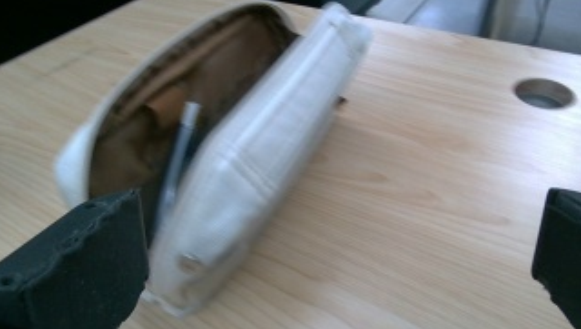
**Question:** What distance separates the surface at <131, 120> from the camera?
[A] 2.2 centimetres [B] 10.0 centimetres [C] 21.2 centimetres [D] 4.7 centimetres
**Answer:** [C] 21.2 centimetres

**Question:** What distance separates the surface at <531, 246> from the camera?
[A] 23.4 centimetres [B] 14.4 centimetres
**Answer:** [A] 23.4 centimetres

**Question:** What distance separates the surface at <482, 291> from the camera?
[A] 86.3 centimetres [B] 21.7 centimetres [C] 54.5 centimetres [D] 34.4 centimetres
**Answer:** [B] 21.7 centimetres

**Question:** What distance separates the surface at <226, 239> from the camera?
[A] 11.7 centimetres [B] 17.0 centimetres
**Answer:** [B] 17.0 centimetres

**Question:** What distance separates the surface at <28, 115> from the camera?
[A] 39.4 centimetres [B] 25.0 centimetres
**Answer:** [A] 39.4 centimetres

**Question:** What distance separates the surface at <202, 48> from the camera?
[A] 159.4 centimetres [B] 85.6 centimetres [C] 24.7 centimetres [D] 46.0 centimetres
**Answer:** [C] 24.7 centimetres

